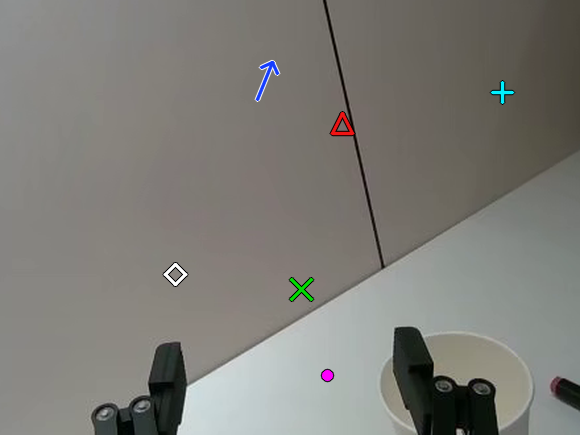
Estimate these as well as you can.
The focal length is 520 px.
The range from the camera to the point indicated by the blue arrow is 51 centimeters.
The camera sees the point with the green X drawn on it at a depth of 60 centimeters.
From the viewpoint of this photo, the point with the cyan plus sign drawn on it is 70 centimeters away.
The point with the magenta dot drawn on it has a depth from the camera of 51 centimeters.
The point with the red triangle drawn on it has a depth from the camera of 57 centimeters.
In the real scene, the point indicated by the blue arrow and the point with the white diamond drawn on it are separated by 23 centimeters, point to point.
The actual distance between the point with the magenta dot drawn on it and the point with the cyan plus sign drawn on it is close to 45 centimeters.
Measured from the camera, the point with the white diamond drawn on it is 51 centimeters away.
